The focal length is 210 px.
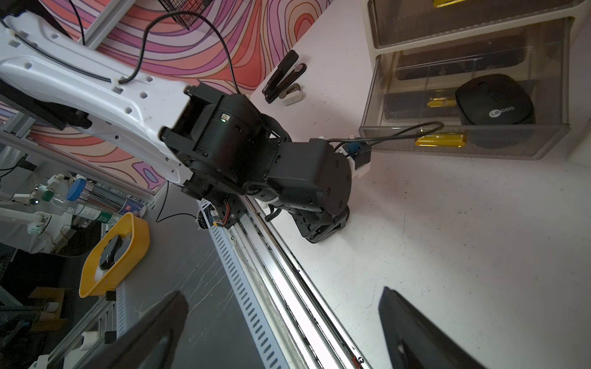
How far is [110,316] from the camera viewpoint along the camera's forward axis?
61.0cm

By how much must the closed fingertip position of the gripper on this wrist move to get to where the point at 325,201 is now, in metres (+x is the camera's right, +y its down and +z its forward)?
(0.037, -0.035, 0.099)

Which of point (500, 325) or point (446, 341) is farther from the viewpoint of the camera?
point (500, 325)

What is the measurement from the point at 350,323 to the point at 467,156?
0.32m

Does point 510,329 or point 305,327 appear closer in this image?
point 510,329

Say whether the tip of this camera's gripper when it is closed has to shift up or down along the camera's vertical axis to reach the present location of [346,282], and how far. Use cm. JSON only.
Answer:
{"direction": "down", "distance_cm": 10.7}

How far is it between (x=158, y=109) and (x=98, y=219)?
0.85 meters

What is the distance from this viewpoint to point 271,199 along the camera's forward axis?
0.802 feet

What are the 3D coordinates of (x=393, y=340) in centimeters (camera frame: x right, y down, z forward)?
(4.5, 6.1, 8.6)

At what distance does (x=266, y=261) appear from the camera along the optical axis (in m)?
0.44

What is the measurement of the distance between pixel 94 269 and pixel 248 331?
0.61 metres

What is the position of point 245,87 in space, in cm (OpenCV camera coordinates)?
(-14.9, -33.5, 76.8)

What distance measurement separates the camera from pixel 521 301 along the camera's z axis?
0.25 metres

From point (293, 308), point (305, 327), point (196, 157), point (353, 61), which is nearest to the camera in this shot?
point (196, 157)

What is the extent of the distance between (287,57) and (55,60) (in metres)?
0.56

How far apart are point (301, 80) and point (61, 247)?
133.2 cm

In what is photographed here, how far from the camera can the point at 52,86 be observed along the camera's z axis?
190 mm

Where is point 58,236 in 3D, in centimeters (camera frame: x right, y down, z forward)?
(-107.0, 23.1, 97.0)

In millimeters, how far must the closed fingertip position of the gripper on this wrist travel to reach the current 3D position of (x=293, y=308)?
325

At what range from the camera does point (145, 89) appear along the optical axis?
19.1 cm

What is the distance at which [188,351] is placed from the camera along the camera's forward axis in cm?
44.1

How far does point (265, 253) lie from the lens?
453 millimetres

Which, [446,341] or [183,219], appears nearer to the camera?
[446,341]

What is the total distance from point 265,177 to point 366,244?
0.25 metres

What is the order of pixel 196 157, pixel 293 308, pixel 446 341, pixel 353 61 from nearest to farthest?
pixel 446 341 < pixel 196 157 < pixel 293 308 < pixel 353 61

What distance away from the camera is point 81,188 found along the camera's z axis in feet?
2.00

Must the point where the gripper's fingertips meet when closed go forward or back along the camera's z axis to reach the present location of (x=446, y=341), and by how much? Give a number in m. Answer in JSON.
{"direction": "back", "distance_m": 0.031}
